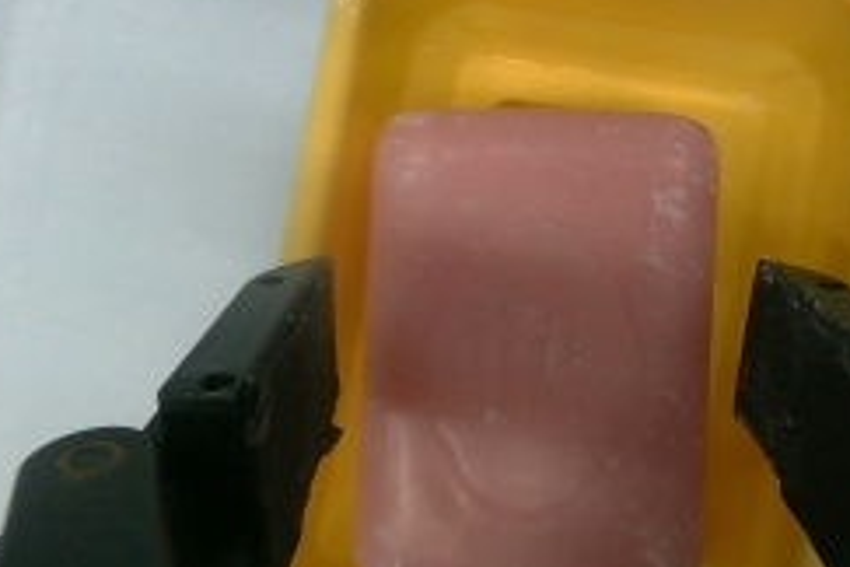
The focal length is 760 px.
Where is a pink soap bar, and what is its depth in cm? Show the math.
Pixel: (540, 253)
Edge pixels: (368, 358), (707, 373)
Size in the image = sqrt((707 - 368)**2 + (373 - 358)**2) = 339 px
Actual size ~ 5.0 cm
Distance = focal length * actual size / size in the image = 760 * 5.0 / 339 = 11.2 cm
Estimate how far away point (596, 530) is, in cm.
11.0
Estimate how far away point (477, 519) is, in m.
0.113
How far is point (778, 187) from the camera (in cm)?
13.3
